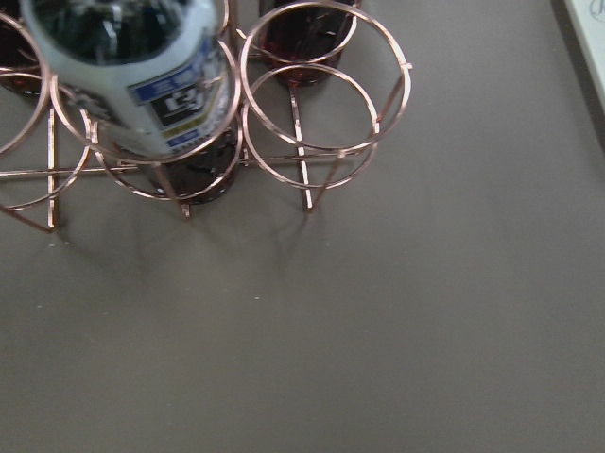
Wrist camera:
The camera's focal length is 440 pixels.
What distance separates the spot at pixel 341,343 from the camera? Answer: 12.2 inches
Between the spot at pixel 355,239 and the spot at pixel 509,18, which is further from where the shot was taken? Answer: The spot at pixel 509,18
Not the pixel distance, the real one: how far is the spot at pixel 509,18 from the spot at pixel 391,299? Answer: 11.0 inches
The spot at pixel 116,329 — depth? Answer: 11.5 inches
